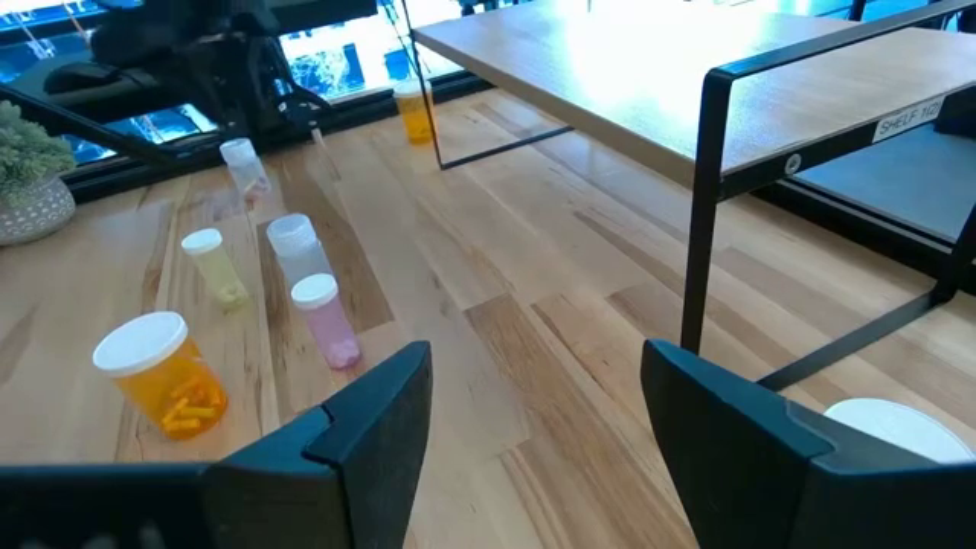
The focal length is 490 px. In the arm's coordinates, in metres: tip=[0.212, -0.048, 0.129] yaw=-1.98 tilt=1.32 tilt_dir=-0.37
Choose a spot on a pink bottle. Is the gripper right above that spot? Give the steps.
Pink bottle: at (316, 299)
Spot straight below the gripper: below the picture
Error right in the picture ≈ -0.130 m
Error up in the picture ≈ 0.149 m
Picture right, in the arm's axes = (cos(yaw), sin(yaw)) = (cos(-1.98), sin(-1.98)) = (-0.398, -0.917)
Picture up, in the arm's axes = (-sin(yaw), cos(yaw)) = (0.917, -0.398)
Move = error right × picture right + error up × picture up = -0.130 × (-0.398, -0.917) + 0.149 × (0.917, -0.398) = (0.188, 0.060) m
Target = tip + move = (0.212, -0.048) + (0.188, 0.060) = (0.400, 0.012) m
Distance to move = √(0.188² + 0.060²) = 0.197 m
Lined up (within 0.02 m)? 0.197 ≥ 0.02, so no
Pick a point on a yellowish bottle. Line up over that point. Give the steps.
Yellowish bottle: at (202, 243)
Spot straight below the gripper: below the picture
Error right in the picture ≈ -0.243 m
Error up in the picture ≈ 0.231 m
Picture right, in the arm's axes = (cos(yaw), sin(yaw)) = (cos(-1.98), sin(-1.98)) = (-0.398, -0.917)
Picture up, in the arm's axes = (-sin(yaw), cos(yaw)) = (0.917, -0.398)
Move = error right × picture right + error up × picture up = -0.243 × (-0.398, -0.917) + 0.231 × (0.917, -0.398) = (0.309, 0.131) m
Target = tip + move = (0.212, -0.048) + (0.309, 0.131) = (0.521, 0.083) m
Distance to move = √(0.309² + 0.131²) = 0.336 m
Lined up to begin with (within 0.02 m)? 0.336 ≥ 0.02, so no
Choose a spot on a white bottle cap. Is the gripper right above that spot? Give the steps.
White bottle cap: at (141, 343)
Spot straight below the gripper: below the picture
Error right in the picture ≈ -0.217 m
Error up in the picture ≈ 0.116 m
Picture right, in the arm's axes = (cos(yaw), sin(yaw)) = (cos(-1.98), sin(-1.98)) = (-0.398, -0.917)
Picture up, in the arm's axes = (-sin(yaw), cos(yaw)) = (0.917, -0.398)
Move = error right × picture right + error up × picture up = -0.217 × (-0.398, -0.917) + 0.116 × (0.917, -0.398) = (0.193, 0.153) m
Target = tip + move = (0.212, -0.048) + (0.193, 0.153) = (0.405, 0.105) m
Distance to move = √(0.193² + 0.153²) = 0.246 m
Lined up (within 0.02 m)? 0.246 ≥ 0.02, so no
